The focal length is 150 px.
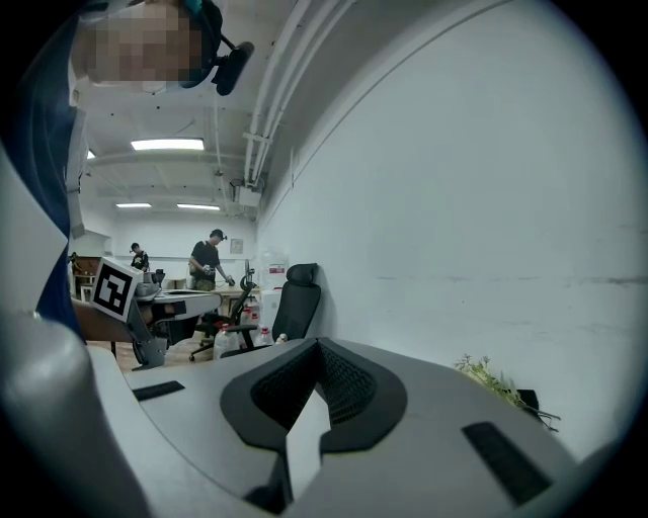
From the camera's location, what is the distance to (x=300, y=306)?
39.42 inches

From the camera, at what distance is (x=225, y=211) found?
4.184m

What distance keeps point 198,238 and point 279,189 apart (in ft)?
11.553

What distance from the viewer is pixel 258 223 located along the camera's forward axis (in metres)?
4.082

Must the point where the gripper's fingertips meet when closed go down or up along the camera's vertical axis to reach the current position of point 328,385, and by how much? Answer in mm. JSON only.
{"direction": "down", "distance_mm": 29}

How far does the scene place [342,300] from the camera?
2.696 ft

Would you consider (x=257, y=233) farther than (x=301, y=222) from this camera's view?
Yes

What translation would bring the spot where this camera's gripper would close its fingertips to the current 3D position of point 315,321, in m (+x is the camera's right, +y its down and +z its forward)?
(-0.040, 0.376, 0.969)

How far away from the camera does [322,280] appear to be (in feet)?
3.331

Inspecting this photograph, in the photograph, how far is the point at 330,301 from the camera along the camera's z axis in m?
0.923

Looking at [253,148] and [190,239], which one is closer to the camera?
[253,148]

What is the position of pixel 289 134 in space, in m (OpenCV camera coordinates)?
(-0.514, -2.025, 1.964)

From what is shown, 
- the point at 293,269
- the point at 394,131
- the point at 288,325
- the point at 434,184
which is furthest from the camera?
the point at 293,269

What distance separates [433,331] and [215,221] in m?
5.477

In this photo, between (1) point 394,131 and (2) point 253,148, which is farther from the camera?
(2) point 253,148

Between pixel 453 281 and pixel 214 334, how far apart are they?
1914 mm

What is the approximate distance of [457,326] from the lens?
1.116ft

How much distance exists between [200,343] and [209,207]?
3.625 m

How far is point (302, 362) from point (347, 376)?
30mm

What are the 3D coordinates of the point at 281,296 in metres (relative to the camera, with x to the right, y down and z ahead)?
(-0.330, 0.285, 1.231)

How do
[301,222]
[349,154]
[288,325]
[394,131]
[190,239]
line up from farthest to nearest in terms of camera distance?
[190,239] → [301,222] → [288,325] → [349,154] → [394,131]

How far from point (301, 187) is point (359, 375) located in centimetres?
164.3

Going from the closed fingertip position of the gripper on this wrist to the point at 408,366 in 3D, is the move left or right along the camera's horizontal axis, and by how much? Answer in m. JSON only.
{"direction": "right", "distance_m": 0.052}

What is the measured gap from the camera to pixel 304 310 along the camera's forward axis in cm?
95.0

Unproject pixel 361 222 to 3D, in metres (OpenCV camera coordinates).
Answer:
(0.197, -0.199, 0.723)

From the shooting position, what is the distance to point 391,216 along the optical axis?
1.882ft

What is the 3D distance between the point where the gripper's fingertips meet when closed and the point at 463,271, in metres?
0.474
